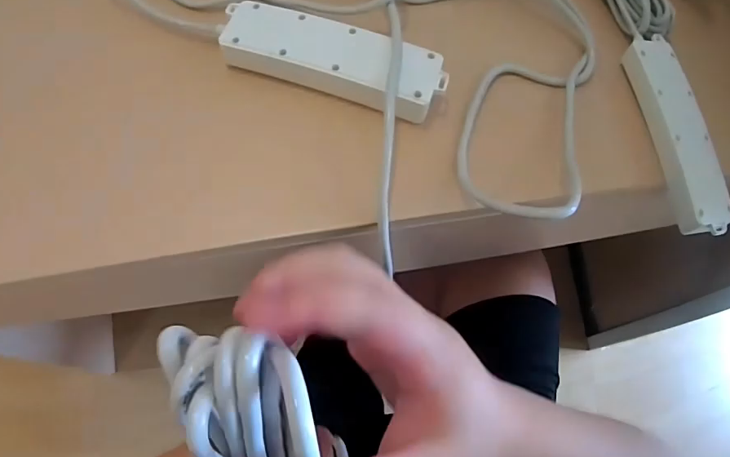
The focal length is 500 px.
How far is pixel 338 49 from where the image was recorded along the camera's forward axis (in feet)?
1.213

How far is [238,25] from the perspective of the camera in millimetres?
371

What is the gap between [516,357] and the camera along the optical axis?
0.584 meters

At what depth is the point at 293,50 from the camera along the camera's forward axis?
1.202ft

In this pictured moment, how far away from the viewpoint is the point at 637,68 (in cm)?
39.5

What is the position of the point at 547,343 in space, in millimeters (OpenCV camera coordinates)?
(235, 137, 594)

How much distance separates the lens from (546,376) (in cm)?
58.0

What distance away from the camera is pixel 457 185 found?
0.369m

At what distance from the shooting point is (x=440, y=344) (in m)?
0.186

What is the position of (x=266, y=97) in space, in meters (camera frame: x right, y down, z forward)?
(-0.077, -0.107, 0.393)

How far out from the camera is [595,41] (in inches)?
16.48
